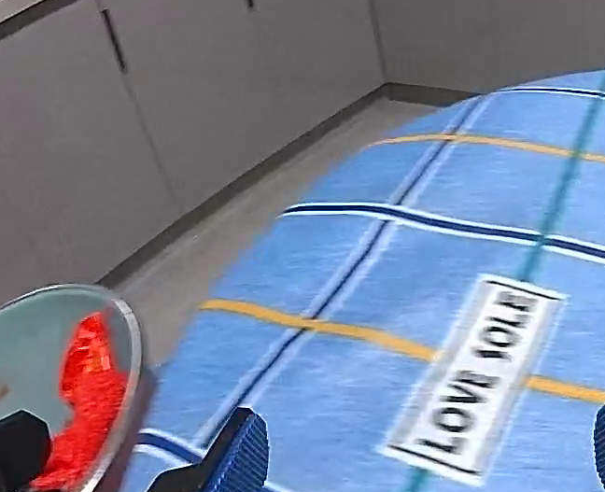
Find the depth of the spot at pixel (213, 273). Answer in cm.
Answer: Approximately 142.1 cm
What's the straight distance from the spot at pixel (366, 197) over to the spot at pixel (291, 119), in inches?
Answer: Approximately 55.1 in
